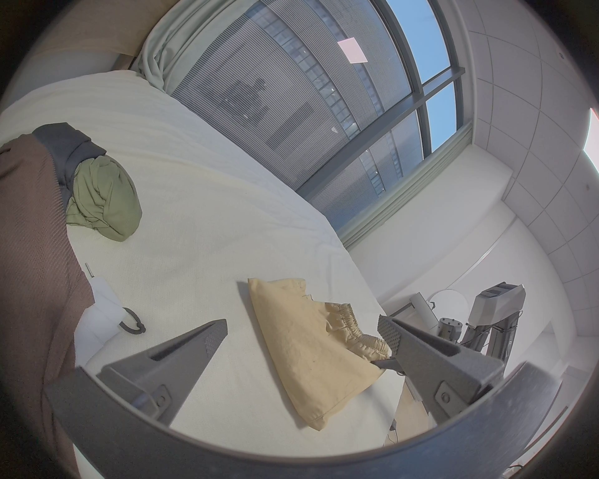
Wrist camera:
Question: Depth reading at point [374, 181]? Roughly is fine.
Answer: 1.7 metres

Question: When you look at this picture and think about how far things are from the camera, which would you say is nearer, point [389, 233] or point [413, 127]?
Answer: point [413, 127]

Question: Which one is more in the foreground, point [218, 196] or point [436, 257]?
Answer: point [218, 196]

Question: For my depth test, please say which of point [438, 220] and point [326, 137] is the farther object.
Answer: point [438, 220]

